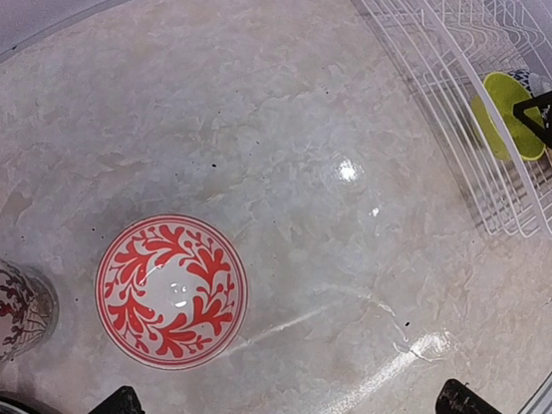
Q1. gripper left or right of the rack @ [445, 39]?
A1. Left

Q2. Are the gripper's fingertips right or left of the beige mug from this viewpoint?
A2. Right

Q3. If the beige mug stays put, which way does the red-rimmed patterned bowl @ [170, 286] go to reach it, right or left?
A3. Left

Q4. Toward the lime-green bowl @ [505, 91]: must the red-rimmed patterned bowl @ [170, 286] shift left or right in the frame?
A4. Right

Q5. In image coordinates, must the lime-green bowl @ [505, 91] move up or down to reach the beige mug?
A5. Down

Q6. As seen in this image, should the gripper go down or up to get clear of the rack @ [445, 39]?
A6. Down

